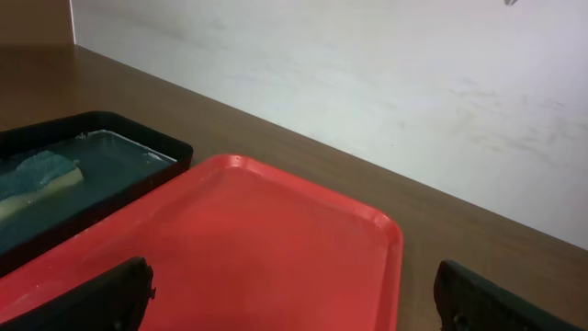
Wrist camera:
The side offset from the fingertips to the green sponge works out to 28.1 cm to the left.
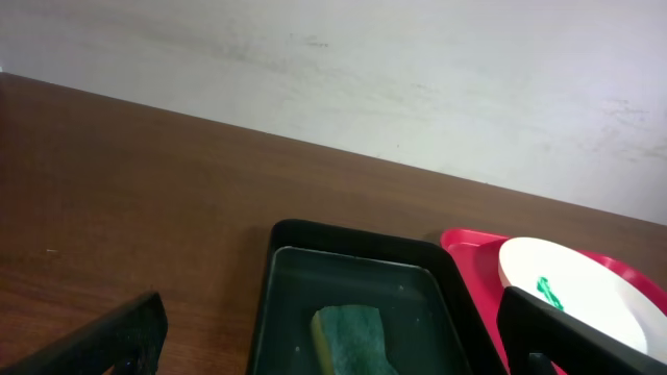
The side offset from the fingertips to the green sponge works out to 1.0 cm to the right.
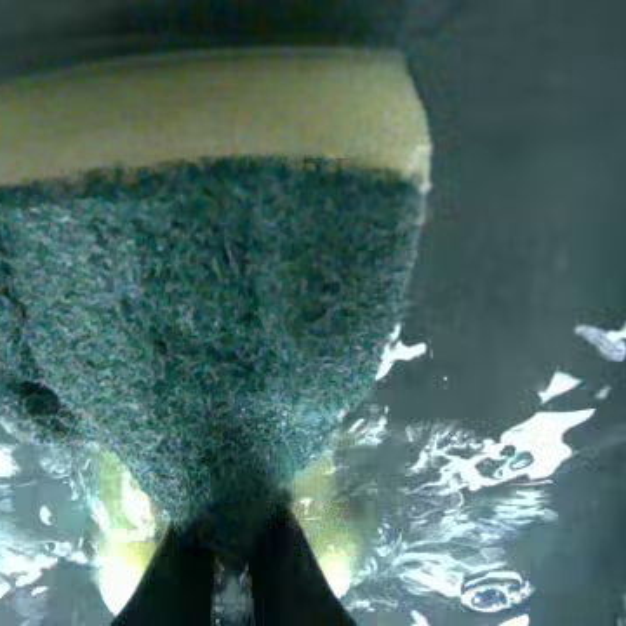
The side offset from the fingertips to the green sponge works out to 0.9 cm to the left.
